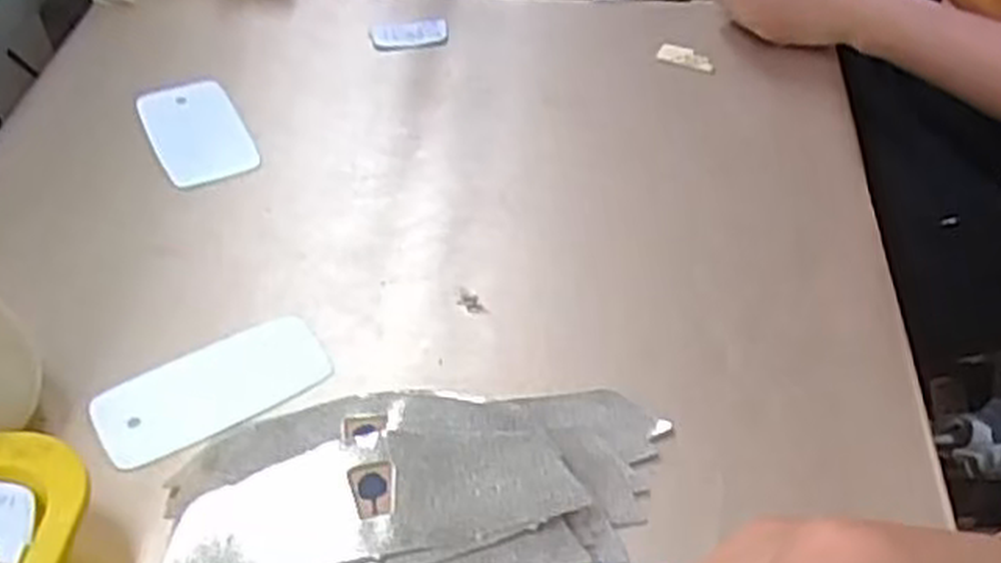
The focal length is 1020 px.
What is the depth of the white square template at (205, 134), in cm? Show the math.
Endpoints: (179, 85), (218, 182)
Actual span ≈ 6.3 cm
Apparent span = sqrt((218 - 179)^2 + (182 - 85)^2) = 105 px
Depth = focal length * actual span / apparent span = 1020 * 6.3 / 105 = 61.2 cm
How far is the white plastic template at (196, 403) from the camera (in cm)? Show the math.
Endpoints: (99, 442), (322, 343)
Actual span ≈ 11.5 cm
Apparent span = sqrt((322 - 99)^2 + (442 - 343)^2) = 244 px
Depth = focal length * actual span / apparent span = 1020 * 11.5 / 244 = 48.1 cm
